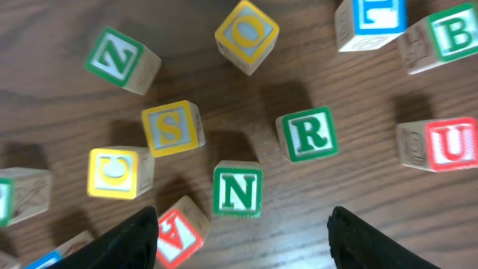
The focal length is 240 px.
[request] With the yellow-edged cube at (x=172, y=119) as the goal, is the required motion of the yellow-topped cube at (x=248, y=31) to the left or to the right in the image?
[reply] left
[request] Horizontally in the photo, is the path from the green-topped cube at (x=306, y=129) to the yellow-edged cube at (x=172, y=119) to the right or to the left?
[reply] left
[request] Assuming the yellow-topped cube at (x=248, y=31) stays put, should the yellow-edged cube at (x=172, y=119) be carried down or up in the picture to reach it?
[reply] up
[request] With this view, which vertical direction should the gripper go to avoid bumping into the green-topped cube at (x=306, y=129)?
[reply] down
